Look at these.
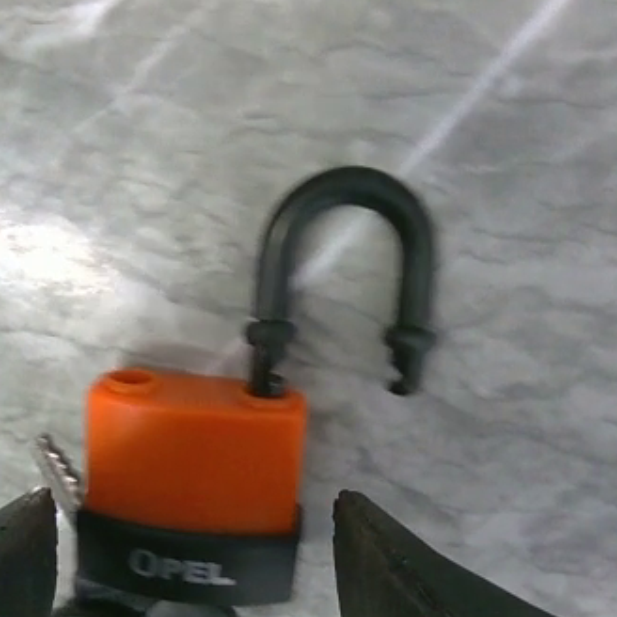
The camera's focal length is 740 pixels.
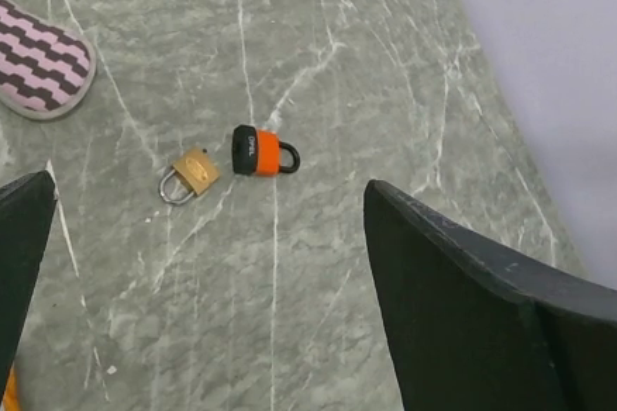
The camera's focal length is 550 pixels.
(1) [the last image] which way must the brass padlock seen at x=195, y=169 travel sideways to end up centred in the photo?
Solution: Right.
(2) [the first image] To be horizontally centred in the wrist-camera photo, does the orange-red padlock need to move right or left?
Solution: Right.
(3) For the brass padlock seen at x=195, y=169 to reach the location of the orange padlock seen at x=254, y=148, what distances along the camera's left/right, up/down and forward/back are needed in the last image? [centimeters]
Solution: Right 5.5 centimetres, then up 1.8 centimetres, then forward 1.9 centimetres.
